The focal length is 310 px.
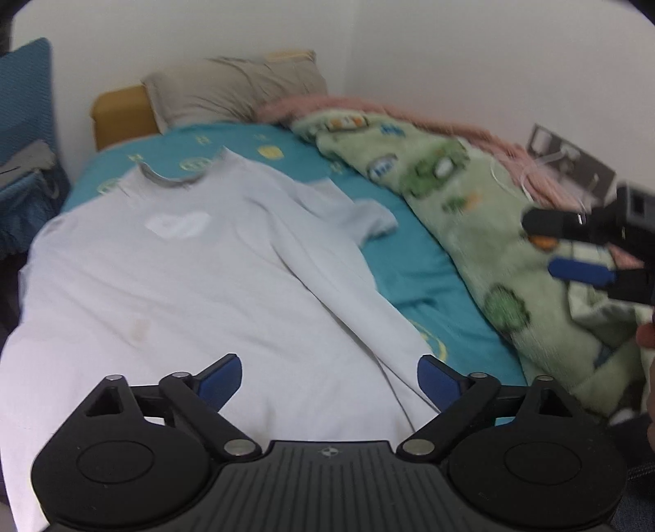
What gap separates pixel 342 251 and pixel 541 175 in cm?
41.4

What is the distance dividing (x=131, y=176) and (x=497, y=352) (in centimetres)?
67.4

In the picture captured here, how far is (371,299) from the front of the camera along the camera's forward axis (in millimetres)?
314

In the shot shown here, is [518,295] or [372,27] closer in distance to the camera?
[518,295]

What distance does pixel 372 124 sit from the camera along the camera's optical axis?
2.343 ft

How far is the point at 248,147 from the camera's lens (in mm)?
738

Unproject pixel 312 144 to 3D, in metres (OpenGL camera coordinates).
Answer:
(-0.056, 0.414, -0.822)

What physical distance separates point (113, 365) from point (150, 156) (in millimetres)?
647

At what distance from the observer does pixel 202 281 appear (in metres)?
0.315

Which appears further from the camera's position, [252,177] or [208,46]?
[208,46]

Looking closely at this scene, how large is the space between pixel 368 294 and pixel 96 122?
1.122 meters

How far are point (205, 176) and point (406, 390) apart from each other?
0.508 metres

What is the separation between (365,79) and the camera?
111.6cm

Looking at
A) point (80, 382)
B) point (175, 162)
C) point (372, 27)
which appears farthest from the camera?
point (372, 27)

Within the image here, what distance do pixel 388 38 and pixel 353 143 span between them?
71.9cm

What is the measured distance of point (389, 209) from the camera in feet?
1.894

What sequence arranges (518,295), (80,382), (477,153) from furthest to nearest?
(477,153) → (518,295) → (80,382)

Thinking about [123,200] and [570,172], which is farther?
[570,172]

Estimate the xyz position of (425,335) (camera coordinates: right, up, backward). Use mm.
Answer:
(108, -56, -337)

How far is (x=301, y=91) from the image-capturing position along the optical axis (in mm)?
980

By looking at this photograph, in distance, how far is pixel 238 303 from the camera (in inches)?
11.62

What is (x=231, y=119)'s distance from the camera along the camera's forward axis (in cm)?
87.6

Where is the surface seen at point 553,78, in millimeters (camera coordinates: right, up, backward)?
(560, 525, -475)
